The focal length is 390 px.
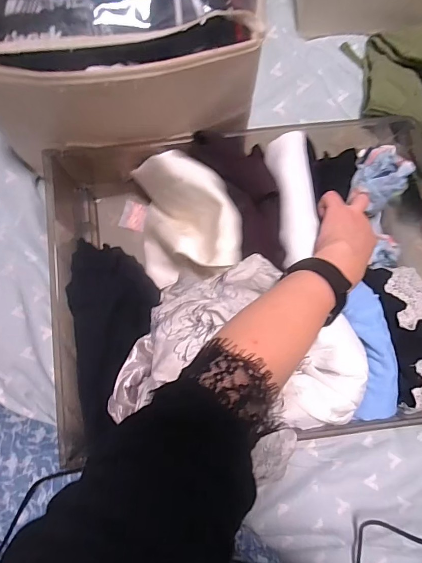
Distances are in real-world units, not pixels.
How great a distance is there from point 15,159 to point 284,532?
62.7 cm

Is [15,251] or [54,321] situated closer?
[54,321]

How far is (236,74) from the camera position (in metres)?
0.405

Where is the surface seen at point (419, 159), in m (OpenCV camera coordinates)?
(0.257, -0.150, 0.491)

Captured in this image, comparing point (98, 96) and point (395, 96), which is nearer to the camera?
point (98, 96)

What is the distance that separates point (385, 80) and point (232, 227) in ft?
1.102

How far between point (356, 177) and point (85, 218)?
368 mm

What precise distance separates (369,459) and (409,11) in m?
0.650

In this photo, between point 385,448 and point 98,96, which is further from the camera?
point 385,448

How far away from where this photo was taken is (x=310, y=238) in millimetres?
458

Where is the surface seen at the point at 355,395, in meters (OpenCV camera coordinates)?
(0.160, 0.126, 0.428)

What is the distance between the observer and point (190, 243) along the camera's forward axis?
0.486m

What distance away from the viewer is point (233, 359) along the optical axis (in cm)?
24.9

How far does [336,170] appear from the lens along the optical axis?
49.4 centimetres

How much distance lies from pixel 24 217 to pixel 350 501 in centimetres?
58.8

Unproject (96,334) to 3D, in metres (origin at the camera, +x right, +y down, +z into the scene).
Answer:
(-0.136, 0.063, 0.457)

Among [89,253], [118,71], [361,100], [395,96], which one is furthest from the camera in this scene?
[361,100]

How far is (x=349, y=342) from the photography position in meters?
0.447

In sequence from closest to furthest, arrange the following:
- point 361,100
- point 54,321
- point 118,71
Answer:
point 118,71 → point 54,321 → point 361,100

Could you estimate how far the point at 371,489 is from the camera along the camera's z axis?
518 mm

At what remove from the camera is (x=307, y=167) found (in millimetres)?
476

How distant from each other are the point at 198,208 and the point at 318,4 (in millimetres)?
384

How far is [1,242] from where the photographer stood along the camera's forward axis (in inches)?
21.20
